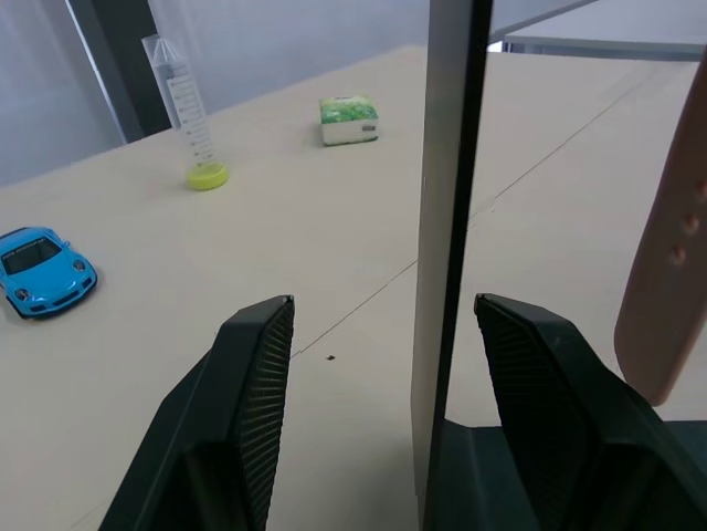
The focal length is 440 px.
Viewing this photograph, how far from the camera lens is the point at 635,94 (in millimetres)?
485

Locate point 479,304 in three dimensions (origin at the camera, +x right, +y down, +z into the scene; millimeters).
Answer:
(27, 8, 95)

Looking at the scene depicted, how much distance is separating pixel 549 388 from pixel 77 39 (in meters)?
0.747

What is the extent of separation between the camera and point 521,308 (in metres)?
0.083

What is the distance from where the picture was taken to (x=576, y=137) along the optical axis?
16.07 inches

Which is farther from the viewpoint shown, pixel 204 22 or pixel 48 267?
pixel 204 22

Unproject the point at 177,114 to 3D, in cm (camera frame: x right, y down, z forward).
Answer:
(-15.0, -12.9, 36.7)

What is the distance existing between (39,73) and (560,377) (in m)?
0.736

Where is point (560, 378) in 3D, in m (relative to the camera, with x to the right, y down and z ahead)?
(0.030, 0.017, 0.064)

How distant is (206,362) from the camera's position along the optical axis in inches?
2.72

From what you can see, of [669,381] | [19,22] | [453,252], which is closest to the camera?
[453,252]

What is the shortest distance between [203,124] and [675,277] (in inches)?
14.85

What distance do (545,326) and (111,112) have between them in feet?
2.419

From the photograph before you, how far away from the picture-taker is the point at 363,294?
26.0 cm

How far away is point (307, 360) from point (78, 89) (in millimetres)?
613

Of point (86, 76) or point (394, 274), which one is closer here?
point (394, 274)

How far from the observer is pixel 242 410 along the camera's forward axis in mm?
60

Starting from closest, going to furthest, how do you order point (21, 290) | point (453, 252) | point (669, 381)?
point (453, 252)
point (669, 381)
point (21, 290)

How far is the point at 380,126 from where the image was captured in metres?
0.489

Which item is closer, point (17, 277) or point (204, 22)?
point (17, 277)

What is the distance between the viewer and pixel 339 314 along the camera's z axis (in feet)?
0.817

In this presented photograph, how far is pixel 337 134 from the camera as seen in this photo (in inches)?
17.57

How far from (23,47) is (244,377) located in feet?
2.329
